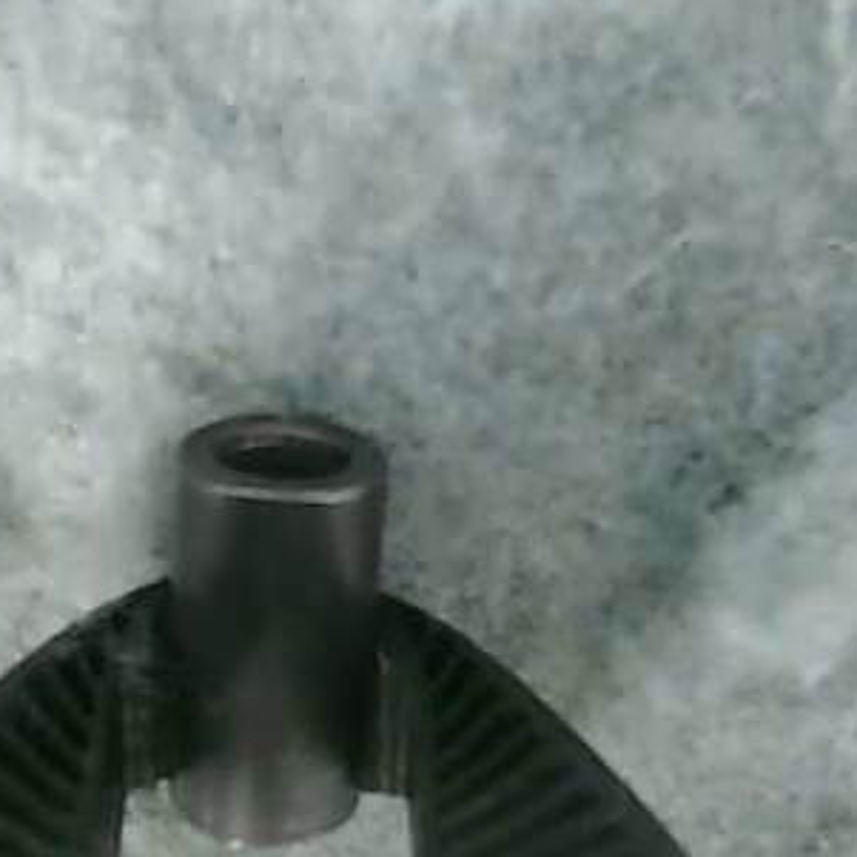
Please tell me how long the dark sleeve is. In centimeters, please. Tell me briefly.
At full length, the dark sleeve measures close to 3.8 centimeters.
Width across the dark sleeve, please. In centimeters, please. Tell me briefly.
In reality, the dark sleeve is 1.7 centimeters wide.
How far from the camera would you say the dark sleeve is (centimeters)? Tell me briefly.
In camera coordinates, the dark sleeve has a depth of 10.4 centimeters.
